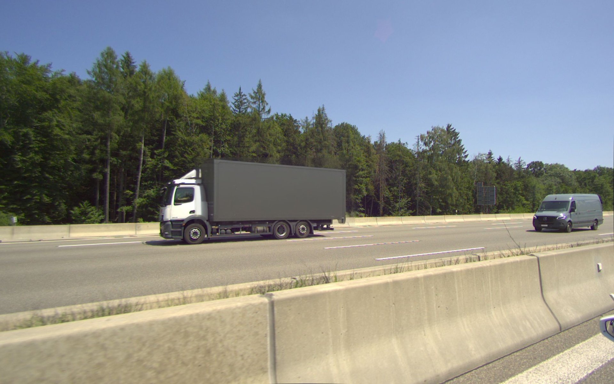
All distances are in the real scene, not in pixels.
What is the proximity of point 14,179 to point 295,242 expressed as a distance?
144ft

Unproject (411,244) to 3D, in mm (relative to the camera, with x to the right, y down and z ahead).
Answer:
(4429, 2070, 13698)

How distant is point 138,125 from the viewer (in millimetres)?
44884

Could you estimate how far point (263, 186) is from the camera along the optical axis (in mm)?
16938

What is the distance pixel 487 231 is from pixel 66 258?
2162 centimetres

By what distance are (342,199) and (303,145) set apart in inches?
1634

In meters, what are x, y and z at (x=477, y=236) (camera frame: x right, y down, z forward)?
(8.72, 2.13, 16.31)

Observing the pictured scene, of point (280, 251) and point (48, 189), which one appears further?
point (48, 189)

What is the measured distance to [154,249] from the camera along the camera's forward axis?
12.3 metres

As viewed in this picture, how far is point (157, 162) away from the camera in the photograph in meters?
46.3

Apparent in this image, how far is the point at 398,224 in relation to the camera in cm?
2848

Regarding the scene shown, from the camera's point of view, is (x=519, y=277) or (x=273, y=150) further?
(x=273, y=150)

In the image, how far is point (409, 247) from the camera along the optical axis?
41.7ft

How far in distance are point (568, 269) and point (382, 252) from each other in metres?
6.94

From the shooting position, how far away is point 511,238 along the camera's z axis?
603 inches

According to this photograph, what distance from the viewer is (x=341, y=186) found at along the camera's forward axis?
1963 cm

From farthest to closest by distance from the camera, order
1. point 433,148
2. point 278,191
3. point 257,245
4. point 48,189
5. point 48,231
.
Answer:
point 433,148 → point 48,189 → point 48,231 → point 278,191 → point 257,245

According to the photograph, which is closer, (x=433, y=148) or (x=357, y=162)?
(x=357, y=162)

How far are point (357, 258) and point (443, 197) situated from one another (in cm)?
6600

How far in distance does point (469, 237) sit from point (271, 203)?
34.3 ft

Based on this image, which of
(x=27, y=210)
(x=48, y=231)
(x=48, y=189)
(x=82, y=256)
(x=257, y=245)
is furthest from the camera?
(x=48, y=189)

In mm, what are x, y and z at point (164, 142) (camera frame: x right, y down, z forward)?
(-23261, -7918, 50462)

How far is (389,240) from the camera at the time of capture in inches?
598
